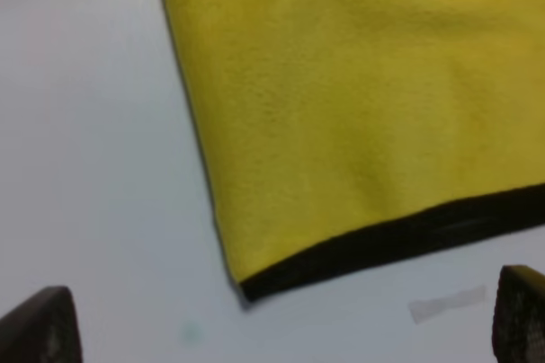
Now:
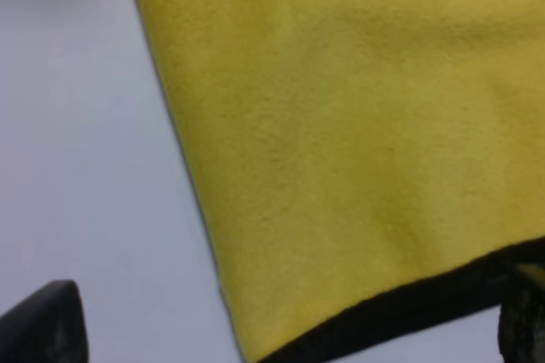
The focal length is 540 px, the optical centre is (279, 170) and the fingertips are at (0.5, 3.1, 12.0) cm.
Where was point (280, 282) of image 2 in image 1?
[267, 216]
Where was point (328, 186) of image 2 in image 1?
[311, 139]
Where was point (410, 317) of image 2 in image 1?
[372, 255]
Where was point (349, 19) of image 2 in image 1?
out of view
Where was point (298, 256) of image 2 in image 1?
[283, 196]
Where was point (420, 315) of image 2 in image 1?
[380, 254]
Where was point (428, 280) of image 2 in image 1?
[388, 223]
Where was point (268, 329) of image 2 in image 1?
[255, 253]
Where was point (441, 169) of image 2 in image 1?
[405, 132]
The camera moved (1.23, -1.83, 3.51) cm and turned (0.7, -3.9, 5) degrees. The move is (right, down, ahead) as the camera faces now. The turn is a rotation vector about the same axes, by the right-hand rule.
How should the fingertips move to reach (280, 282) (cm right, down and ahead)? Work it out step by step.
Same point in image 1: (267, 216)
Lens distortion: small
Corrected for the turn = (267, 216) rotated by (-0.7, 3.9, -5) degrees = (308, 222)
Parallax in y = 222 - 282 = -60 px
Pixels from centre = 222 - 170 = 52 px
Depth = (focal length * move down - pixels from centre * move ahead) / parallax = (540 * (-1.83) - 52 * 3.51) / (-60) = (-988.2 - 182.52) / (-60) = -1170.72 / (-60) = 19.5 cm
Right of the camera = (x - centre x) * depth / focal length = (280 - 279) * 19.5 / 540 = 0.0 cm
Down from the camera = (y - centre y) * depth / focal length = (282 - 170) * 19.5 / 540 = 4.0 cm
Offset = (right, down, depth) - fingertips = (0.0, 4.0, 19.5) - (0.5, 3.1, 12.0) = (-0.5, 0.9, 7.5) cm
Between the fingers? no
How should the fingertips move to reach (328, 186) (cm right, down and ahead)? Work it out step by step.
Same point in image 1: (311, 139)
Lens distortion: small
Corrected for the turn = (311, 139) rotated by (-0.7, 3.9, -5) degrees = (345, 141)
Parallax in y = 141 - 186 = -45 px
Pixels from centre = 141 - 170 = -29 px
Depth = (focal length * move down - pixels from centre * move ahead) / parallax = (540 * (-1.83) - (-29) * 3.51) / (-45) = (-988.2 - (-101.79)) / (-45) = -886.41 / (-45) = 19.7 cm
Right of the camera = (x - centre x) * depth / focal length = (328 - 279) * 19.7 / 540 = 1.8 cm
Down from the camera = (y - centre y) * depth / focal length = (186 - 170) * 19.7 / 540 = 0.6 cm
Offset = (right, down, depth) - fingertips = (1.8, 0.6, 19.7) - (0.5, 3.1, 12.0) = (1.3, -2.5, 7.7) cm
Between the fingers? no
